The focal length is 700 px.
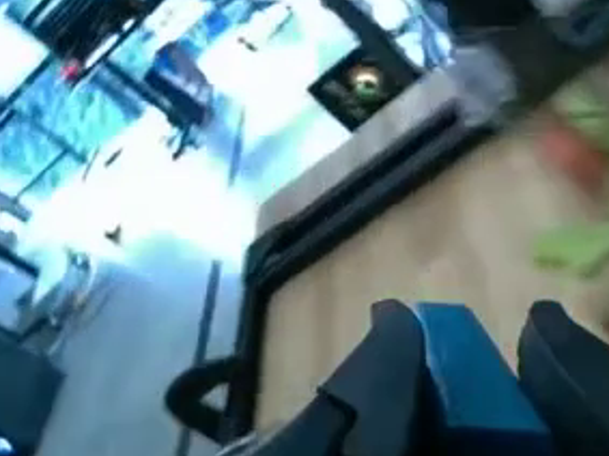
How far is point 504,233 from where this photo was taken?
1.727ft

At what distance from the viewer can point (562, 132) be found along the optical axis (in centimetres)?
50.0

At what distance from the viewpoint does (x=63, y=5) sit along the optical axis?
4141mm

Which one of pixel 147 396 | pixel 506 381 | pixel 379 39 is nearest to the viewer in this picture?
pixel 506 381

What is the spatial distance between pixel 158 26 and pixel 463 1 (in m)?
3.881

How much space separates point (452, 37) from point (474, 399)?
0.559m

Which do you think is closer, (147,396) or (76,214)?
(147,396)

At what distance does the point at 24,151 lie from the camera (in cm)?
450.1

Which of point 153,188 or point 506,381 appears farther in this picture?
point 153,188

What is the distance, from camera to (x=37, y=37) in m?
4.254

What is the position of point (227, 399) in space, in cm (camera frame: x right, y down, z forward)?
(-6.7, 15.5, 64.9)

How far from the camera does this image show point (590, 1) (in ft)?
1.852

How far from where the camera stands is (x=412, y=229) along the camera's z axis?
0.627 metres

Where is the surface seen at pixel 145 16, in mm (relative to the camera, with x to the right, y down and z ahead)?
(-888, -1211, 4119)

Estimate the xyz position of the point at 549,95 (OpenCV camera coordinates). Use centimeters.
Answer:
(21.7, -11.7, 59.1)

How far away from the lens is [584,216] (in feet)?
1.547

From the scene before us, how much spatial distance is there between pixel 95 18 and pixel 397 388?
4413 mm

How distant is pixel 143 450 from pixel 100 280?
1.827 metres

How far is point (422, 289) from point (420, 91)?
0.935 ft

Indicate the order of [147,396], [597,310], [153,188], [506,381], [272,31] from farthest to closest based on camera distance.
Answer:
[153,188]
[272,31]
[147,396]
[597,310]
[506,381]

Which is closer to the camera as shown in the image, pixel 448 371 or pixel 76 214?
pixel 448 371

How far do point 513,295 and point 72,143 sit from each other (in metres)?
4.328

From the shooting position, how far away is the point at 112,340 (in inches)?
139.30
